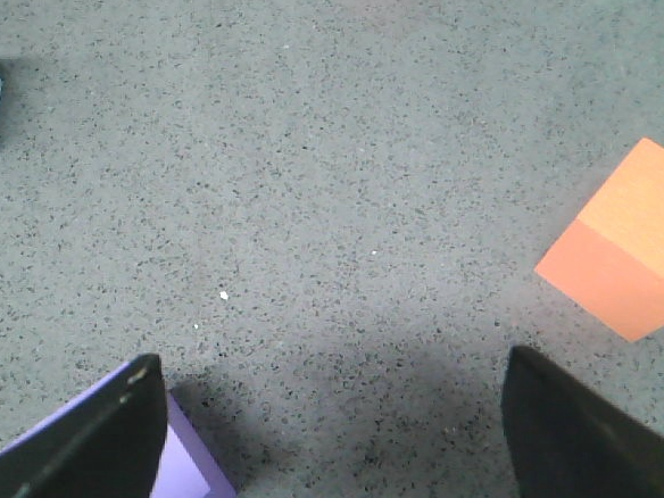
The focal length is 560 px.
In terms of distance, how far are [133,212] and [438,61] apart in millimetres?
212

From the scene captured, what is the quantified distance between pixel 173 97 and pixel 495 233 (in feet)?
0.695

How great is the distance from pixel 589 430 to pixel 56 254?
11.55 inches

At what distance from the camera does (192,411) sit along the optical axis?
272 mm

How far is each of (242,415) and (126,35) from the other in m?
0.259

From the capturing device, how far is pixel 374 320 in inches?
11.47

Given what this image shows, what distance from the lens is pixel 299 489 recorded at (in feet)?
0.849

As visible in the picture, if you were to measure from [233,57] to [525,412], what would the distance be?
1.057 feet

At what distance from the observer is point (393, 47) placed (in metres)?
0.369

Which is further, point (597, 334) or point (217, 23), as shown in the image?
point (217, 23)

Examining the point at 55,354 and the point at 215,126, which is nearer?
the point at 55,354

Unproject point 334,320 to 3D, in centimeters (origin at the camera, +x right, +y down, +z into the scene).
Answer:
(0.1, 3.7, 29.1)

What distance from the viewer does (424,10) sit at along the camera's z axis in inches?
15.04

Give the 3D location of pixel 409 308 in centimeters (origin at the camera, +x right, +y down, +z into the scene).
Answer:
(4.1, 3.1, 29.4)

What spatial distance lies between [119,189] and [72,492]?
0.271 m

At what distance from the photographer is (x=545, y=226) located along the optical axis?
1.031 ft

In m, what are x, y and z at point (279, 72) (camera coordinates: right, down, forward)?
(-0.034, -0.114, 0.359)

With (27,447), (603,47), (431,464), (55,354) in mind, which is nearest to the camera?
(27,447)

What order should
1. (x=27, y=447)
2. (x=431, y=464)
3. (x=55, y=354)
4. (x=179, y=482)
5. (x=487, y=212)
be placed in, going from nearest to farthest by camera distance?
(x=27, y=447), (x=179, y=482), (x=431, y=464), (x=55, y=354), (x=487, y=212)

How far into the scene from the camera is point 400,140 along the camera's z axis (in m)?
0.338

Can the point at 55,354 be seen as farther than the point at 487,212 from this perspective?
No

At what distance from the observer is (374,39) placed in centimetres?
37.1

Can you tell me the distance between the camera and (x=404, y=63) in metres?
0.363
